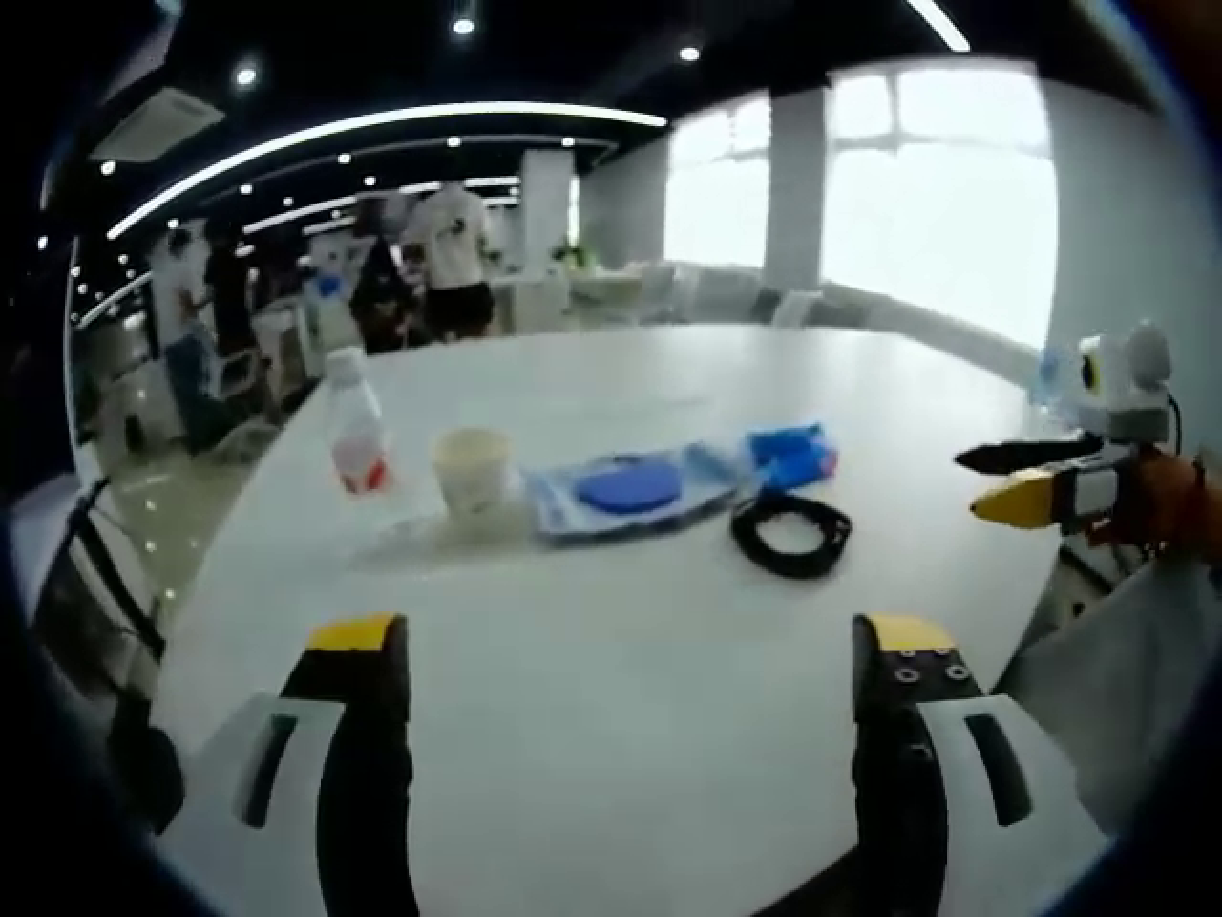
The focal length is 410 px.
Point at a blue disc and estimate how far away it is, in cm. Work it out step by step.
Location: (631, 488)
Endpoints: (578, 499), (679, 478)
Apparent size = sqrt((679 - 578)^2 + (499 - 478)^2) = 103 px
Physical size ≈ 10.6 cm
Distance from the camera = focal length * physical size / apparent size = 410 * 10.6 / 103 = 42.2 cm
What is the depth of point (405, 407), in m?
0.605
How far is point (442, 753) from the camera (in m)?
0.164
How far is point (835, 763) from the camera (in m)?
0.160
